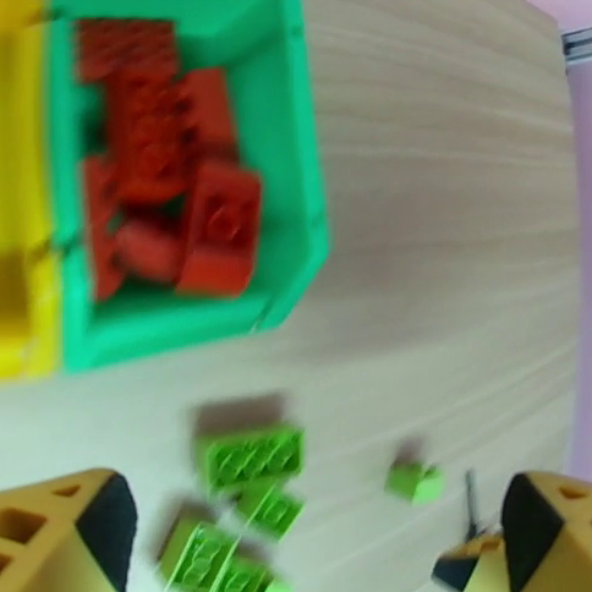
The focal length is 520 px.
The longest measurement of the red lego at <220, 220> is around 0.06 m.
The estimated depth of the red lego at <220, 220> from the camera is 0.23 m.
